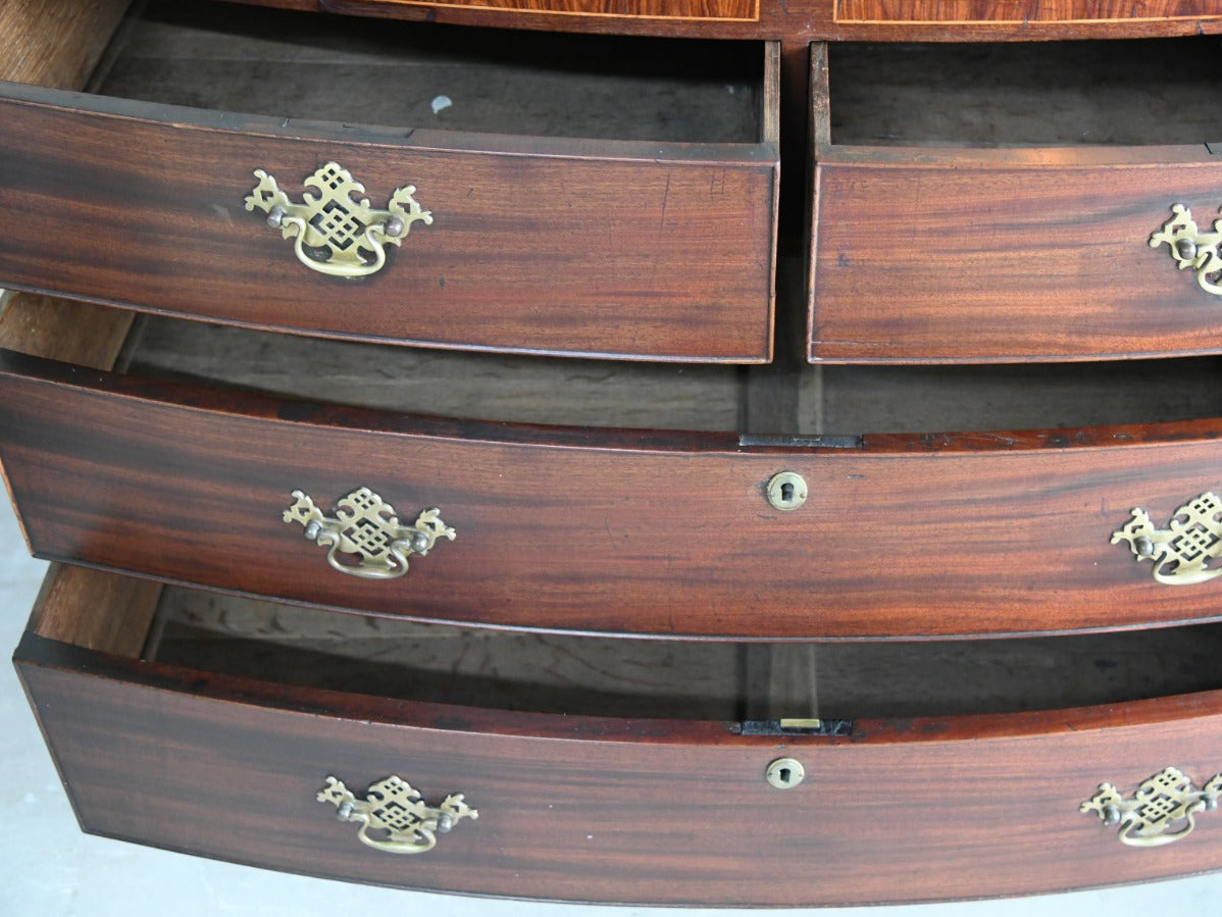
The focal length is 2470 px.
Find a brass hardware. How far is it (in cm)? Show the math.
Pixel: (338, 219)
Edges: (245, 203), (431, 224)
Size in the image = √((431 - 245)² + (224 - 203)²) = 187 px
Actual size ≈ 10.8 cm
Distance = focal length × actual size / size in the image = 2470 × 10.8 / 187 = 142.7 cm
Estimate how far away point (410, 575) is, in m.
1.58
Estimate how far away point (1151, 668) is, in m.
1.75
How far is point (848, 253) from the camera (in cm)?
141.5
